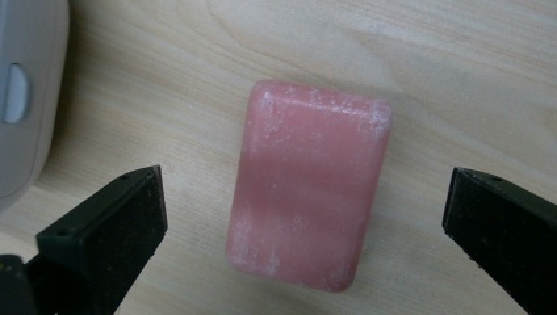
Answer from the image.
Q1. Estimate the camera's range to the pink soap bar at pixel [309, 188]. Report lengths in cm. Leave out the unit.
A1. 10.3

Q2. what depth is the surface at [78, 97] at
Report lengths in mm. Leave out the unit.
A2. 141

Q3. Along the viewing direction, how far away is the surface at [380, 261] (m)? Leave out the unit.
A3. 0.134

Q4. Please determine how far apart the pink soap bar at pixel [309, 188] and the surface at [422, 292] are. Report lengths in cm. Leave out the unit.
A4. 8.3

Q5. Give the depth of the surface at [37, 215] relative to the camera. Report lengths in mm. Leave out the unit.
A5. 153

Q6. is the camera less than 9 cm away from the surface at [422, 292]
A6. nope

